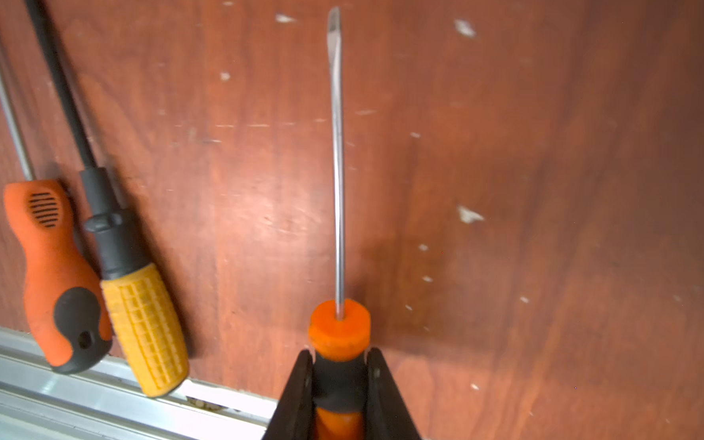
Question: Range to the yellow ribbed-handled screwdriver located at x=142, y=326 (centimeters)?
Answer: 11.0cm

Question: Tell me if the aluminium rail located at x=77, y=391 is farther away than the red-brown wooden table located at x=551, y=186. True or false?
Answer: true

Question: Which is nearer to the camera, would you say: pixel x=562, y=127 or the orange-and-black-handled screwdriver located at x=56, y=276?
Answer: pixel x=562, y=127

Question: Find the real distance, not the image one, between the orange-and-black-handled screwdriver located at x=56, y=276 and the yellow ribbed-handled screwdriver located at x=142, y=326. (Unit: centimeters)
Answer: 4.4cm

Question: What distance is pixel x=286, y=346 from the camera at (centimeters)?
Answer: 12.6cm

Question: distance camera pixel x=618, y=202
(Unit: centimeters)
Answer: 9.1cm

